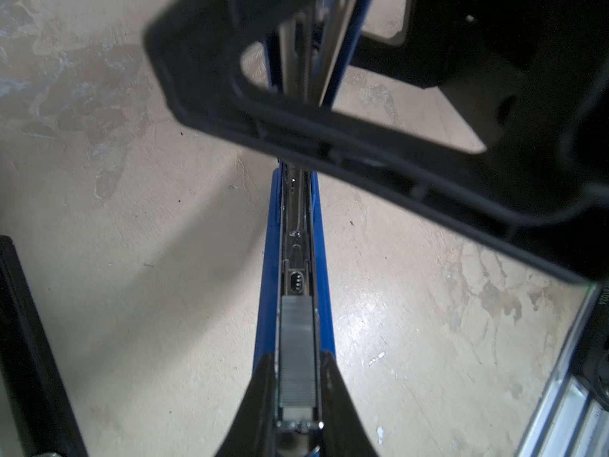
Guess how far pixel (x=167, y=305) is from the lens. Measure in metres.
0.17 m.

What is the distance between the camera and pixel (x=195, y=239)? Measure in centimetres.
18 cm.

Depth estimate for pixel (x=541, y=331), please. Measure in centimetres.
25 cm.

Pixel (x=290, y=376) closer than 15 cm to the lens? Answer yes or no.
Yes.

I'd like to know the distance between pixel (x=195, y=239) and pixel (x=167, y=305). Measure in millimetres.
45 mm.

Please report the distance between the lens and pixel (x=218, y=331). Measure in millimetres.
178 mm.

